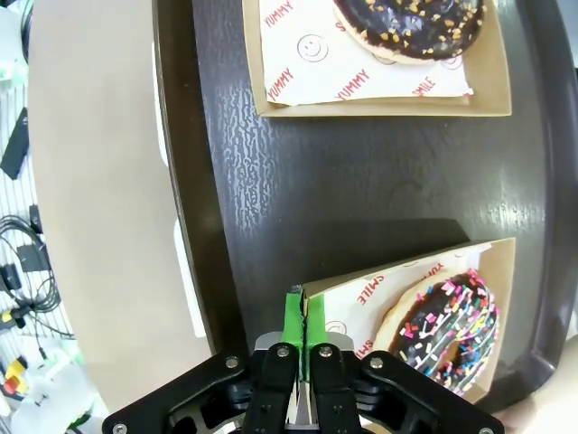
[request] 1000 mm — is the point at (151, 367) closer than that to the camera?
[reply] Yes.
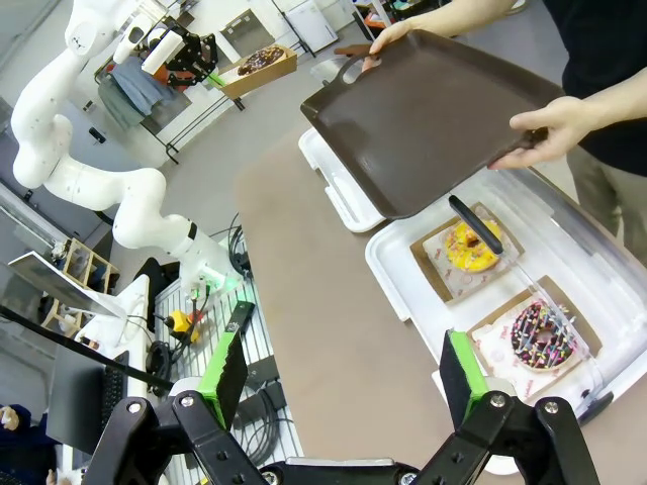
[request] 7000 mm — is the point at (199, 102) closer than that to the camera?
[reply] Yes.
